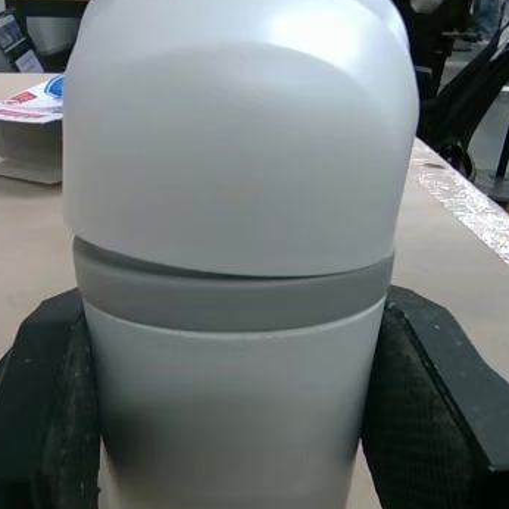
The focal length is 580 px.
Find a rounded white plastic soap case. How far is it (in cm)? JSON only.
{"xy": [239, 174], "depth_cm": 6.2}
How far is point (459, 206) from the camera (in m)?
0.30
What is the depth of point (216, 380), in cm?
6.9
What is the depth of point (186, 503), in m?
0.08
